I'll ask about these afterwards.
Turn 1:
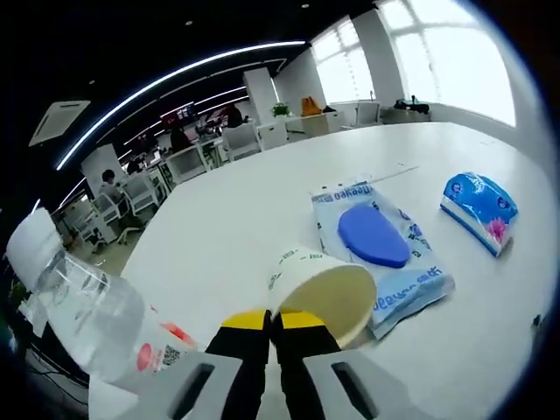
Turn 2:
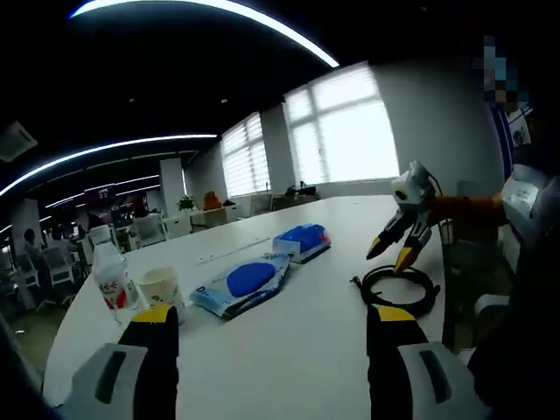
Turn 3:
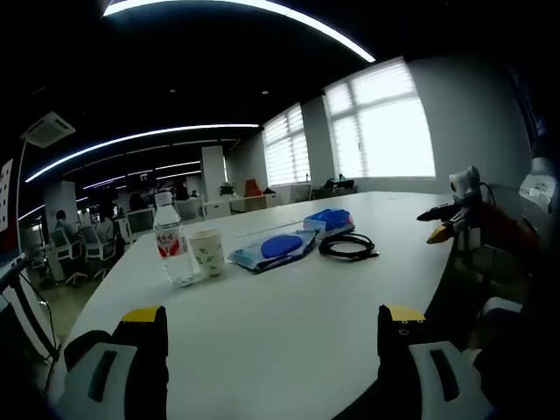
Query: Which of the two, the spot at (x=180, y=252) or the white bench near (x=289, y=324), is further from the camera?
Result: That's the spot at (x=180, y=252).
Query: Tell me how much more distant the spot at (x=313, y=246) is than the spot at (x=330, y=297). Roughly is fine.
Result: Roughly 220 mm farther from the camera.
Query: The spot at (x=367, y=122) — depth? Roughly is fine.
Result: Approximately 2380 mm.
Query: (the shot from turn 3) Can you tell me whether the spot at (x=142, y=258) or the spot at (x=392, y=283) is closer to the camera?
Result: The spot at (x=392, y=283) sits closer.
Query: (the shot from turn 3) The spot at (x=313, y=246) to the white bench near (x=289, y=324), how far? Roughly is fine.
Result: That's roughly 279 mm.
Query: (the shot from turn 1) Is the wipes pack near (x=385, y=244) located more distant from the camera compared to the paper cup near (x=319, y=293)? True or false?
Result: True
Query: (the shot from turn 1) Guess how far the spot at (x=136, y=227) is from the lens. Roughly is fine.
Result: The depth is 2493 mm.
